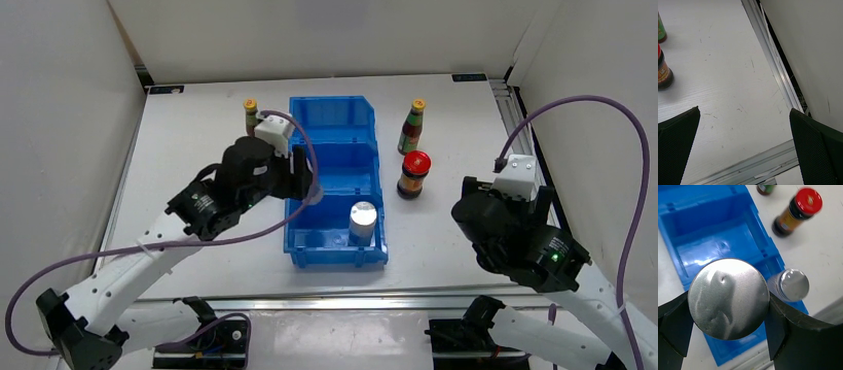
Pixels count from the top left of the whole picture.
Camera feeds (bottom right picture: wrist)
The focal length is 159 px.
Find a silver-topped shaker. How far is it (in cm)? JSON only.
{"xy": [728, 297], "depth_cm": 11.0}
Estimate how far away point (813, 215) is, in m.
0.35
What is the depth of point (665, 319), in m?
0.08
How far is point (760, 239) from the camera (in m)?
0.42
